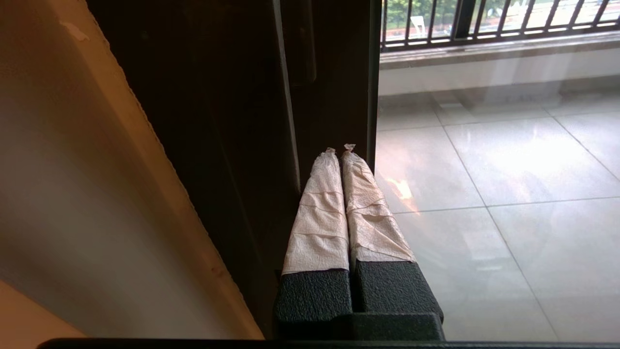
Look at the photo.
Distance of the point at (x=532, y=57) from camera < 0.8 m? -> Nope
camera to the point at (x=582, y=42) distance pls -> 1.73 m, roughly.
Can you tell how far the point at (x=499, y=311) is from the camera? -> I'd say 1.03 m.
Camera distance of the point at (x=408, y=50)? -> Around 1.80 m.
For this photo, is the point at (x=604, y=150) or the point at (x=605, y=65) closer to the camera? -> That's the point at (x=604, y=150).
Tell me how far it is between the point at (x=499, y=311) and the point at (x=604, y=150). -> Somewhere around 1.11 m.
How much distance separates the camera from the point at (x=407, y=132)? -> Close to 1.72 m.
Please give distance of the point at (x=408, y=50) from the point at (x=532, y=57). -> Just about 0.70 m.
